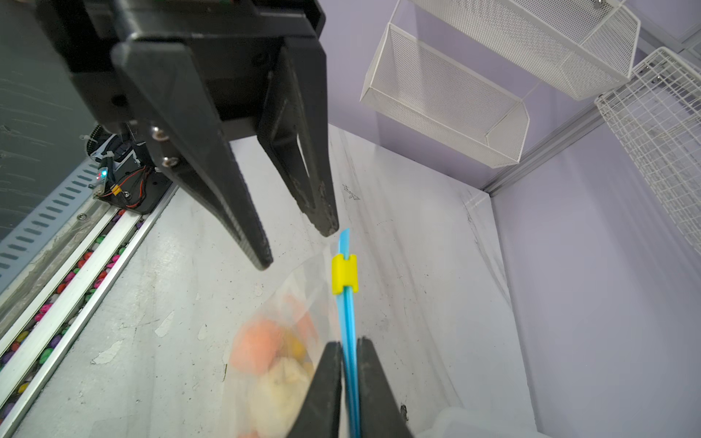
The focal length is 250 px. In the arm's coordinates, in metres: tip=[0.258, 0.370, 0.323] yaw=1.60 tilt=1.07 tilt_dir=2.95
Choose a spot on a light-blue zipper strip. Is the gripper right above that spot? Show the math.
Light-blue zipper strip: pixel (348, 322)
Spot straight below the gripper: (343, 352)
Gap right in the image ≈ 0.000 m
Gap up in the image ≈ 0.009 m
Image right, in the arm's axes = (cos(yaw), sin(yaw)) = (cos(1.60), sin(1.60)) = (-0.029, 1.000)
Image up, in the arm's axes = (-sin(yaw), cos(yaw)) = (-1.000, -0.029)
Move = gap right * image right + gap up * image up = 0.000 * (-0.029, 1.000) + 0.009 * (-1.000, -0.029) = (-0.009, 0.000) m
Target = tip + move = (0.258, 0.370) + (-0.009, 0.000) = (0.249, 0.370) m
Distance to move = sqrt((-0.009)^2 + 0.000^2) = 0.009 m
Lined up (within 0.02 m)? 0.009 < 0.02, so yes
